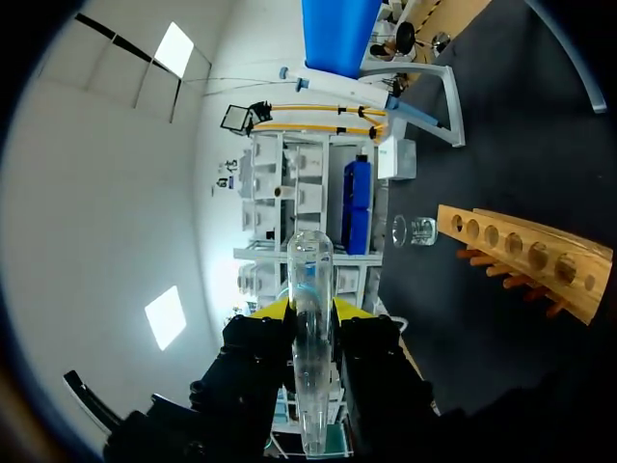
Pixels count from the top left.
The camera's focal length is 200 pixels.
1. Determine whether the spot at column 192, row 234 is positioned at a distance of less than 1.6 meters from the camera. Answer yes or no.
No
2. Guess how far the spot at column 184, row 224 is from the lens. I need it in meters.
Approx. 2.182 meters
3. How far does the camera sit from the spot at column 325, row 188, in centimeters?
Approx. 176.2 centimeters
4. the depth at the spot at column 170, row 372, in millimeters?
Approx. 1501 millimeters
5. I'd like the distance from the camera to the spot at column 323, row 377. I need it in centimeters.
Approx. 11.4 centimeters
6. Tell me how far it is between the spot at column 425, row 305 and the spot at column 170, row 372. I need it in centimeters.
Approx. 278.1 centimeters
